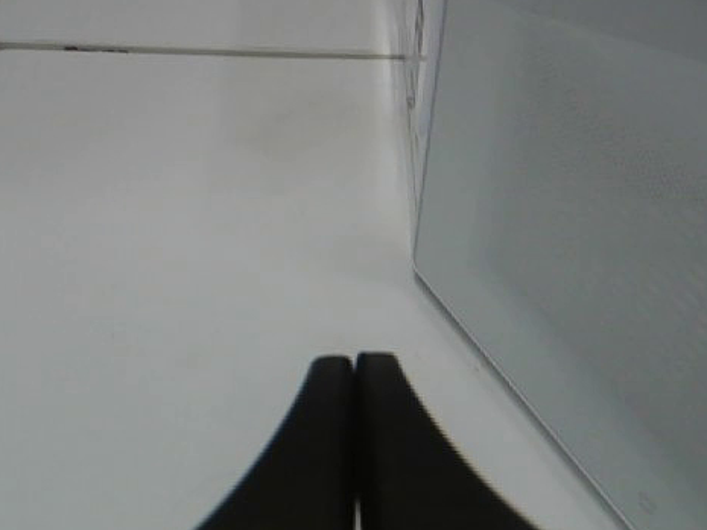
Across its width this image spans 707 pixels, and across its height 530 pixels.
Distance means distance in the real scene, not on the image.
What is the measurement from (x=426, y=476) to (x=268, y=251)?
40.4 cm

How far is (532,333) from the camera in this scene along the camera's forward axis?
0.365 metres

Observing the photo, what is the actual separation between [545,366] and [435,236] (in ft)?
0.315

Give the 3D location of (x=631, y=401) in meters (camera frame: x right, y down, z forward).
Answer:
(0.116, 0.057, 0.316)

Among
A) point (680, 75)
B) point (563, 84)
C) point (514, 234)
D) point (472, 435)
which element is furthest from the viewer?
point (472, 435)

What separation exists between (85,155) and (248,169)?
118 millimetres

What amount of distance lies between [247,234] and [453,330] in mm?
150

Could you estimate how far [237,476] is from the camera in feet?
1.246

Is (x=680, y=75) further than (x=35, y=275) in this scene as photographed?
No

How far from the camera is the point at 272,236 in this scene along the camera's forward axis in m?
0.490

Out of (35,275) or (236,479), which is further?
(35,275)

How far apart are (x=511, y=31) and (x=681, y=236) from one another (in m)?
0.102

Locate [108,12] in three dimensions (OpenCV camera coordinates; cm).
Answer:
(-21.7, -22.4, 66.4)

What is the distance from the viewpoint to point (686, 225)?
9.98 inches

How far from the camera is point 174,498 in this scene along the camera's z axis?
37.2 centimetres

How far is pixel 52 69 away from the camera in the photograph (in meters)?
0.609

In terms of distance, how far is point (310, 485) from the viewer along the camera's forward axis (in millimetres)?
82

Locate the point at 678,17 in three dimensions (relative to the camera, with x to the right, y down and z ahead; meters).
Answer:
(0.096, -0.073, 0.220)

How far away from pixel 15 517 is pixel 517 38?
0.315 meters

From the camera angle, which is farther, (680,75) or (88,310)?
(88,310)

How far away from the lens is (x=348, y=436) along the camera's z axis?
9.7 cm

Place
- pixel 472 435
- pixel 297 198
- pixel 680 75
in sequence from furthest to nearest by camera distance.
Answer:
1. pixel 297 198
2. pixel 472 435
3. pixel 680 75

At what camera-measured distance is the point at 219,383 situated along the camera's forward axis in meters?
0.416
